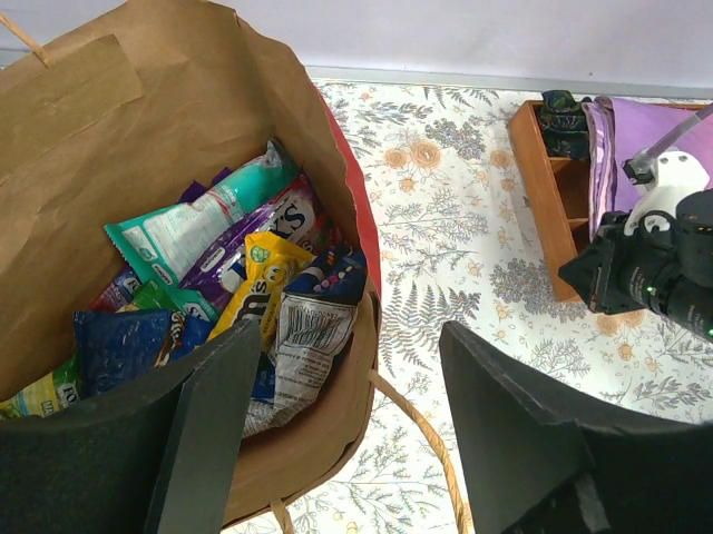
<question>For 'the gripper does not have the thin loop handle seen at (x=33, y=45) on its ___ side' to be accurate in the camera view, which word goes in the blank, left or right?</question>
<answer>right</answer>
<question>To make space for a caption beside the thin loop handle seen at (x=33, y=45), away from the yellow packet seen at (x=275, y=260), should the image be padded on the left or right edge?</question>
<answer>left</answer>
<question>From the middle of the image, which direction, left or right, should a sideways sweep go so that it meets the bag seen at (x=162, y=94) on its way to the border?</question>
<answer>left</answer>
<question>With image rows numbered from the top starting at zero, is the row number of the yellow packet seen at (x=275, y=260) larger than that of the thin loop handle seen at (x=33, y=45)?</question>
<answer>yes</answer>
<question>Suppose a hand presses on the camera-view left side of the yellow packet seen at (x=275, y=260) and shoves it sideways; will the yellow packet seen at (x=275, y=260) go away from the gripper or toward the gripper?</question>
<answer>toward the gripper</answer>
